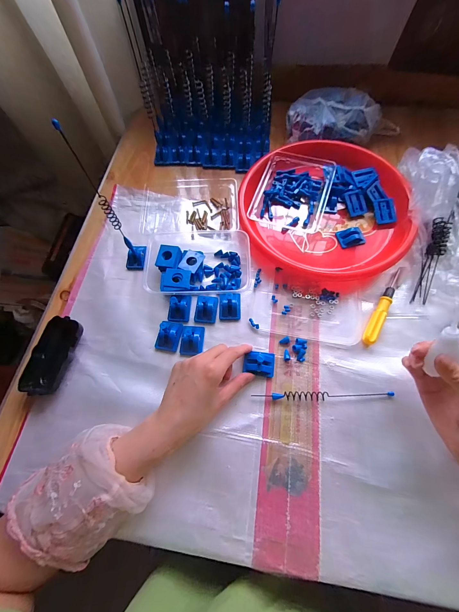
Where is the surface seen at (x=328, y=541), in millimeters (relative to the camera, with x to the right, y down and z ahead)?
(114, 269, 284)

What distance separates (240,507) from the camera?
0.983ft

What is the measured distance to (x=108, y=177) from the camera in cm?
52.1

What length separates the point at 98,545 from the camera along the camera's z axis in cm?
26.2

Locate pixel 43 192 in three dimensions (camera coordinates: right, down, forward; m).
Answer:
(-0.774, -0.471, 1.034)

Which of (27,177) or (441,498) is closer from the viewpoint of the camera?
(441,498)

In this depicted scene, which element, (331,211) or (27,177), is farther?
(27,177)

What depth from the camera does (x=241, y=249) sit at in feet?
1.43

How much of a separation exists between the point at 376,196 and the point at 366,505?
47.6 centimetres

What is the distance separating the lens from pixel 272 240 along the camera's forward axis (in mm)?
446

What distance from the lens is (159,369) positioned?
368 millimetres

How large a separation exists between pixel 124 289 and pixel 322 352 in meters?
0.33

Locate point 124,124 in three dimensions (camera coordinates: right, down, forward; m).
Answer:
(-0.247, -0.427, 0.586)

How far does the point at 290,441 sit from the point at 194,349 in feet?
0.58

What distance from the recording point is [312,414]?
33.7cm

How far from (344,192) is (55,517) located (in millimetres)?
605

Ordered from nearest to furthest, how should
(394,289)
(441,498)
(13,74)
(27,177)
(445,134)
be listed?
(441,498) < (394,289) < (445,134) < (13,74) < (27,177)

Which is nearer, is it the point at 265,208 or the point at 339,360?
the point at 339,360

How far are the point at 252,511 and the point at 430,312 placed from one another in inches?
14.76

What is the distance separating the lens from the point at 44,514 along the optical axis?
0.798ft

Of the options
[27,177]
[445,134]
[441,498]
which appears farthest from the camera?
[27,177]

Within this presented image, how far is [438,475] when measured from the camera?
0.31 m

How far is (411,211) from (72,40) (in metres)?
0.68
